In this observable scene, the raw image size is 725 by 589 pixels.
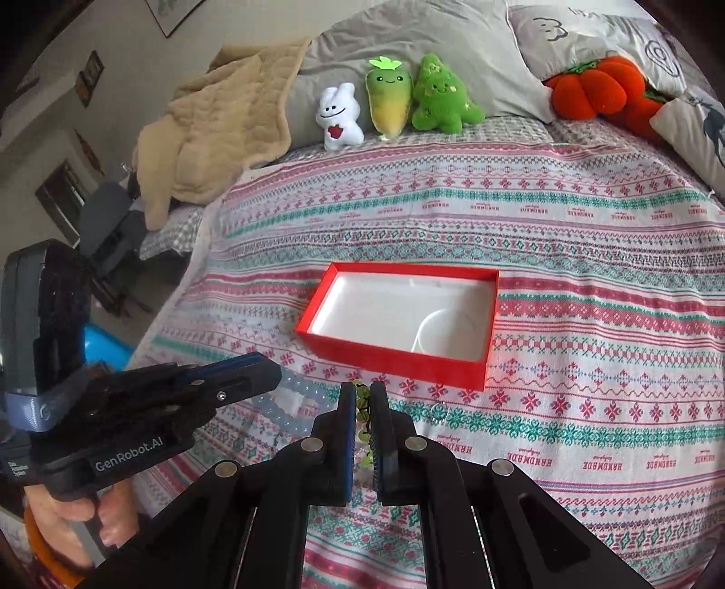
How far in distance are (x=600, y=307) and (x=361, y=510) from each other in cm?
29.4

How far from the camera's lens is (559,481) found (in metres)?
0.151

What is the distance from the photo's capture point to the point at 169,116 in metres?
0.726

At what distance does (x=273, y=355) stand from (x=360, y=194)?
11.82 inches

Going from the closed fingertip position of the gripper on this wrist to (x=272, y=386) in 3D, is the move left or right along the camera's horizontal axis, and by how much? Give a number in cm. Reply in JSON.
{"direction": "left", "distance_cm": 5.3}

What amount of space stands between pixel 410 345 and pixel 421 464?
0.168 metres

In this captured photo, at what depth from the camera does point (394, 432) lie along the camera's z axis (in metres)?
0.087

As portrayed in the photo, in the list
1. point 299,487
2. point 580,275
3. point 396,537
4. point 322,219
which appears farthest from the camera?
point 322,219

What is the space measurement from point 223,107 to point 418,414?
108.7 cm

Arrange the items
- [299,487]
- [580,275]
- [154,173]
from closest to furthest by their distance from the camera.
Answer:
[299,487] < [580,275] < [154,173]

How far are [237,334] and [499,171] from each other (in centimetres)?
44.3

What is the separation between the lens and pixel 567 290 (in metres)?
0.227

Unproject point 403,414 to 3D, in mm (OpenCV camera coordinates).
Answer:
(14, 35, 98)

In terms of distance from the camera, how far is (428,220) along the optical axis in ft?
1.172

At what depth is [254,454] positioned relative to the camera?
250 mm

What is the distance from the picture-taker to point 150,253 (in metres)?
0.997

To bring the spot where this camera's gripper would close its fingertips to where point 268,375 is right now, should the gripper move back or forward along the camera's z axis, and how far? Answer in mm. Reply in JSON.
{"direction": "forward", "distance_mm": 20}

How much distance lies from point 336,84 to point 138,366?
82.9 cm

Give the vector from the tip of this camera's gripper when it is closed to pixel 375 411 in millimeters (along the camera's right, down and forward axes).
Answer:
(3, -2, -30)

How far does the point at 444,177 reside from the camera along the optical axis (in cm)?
37.0

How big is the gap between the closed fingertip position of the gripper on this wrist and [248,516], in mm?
80

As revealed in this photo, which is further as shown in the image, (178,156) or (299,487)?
(178,156)

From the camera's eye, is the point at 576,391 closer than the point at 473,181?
Yes

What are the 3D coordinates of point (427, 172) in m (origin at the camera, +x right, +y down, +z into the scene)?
(0.101, -0.228, 0.386)

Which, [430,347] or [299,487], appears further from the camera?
[430,347]

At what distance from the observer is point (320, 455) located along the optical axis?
7.5cm

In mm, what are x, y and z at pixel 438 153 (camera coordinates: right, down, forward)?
(123, -273, 392)
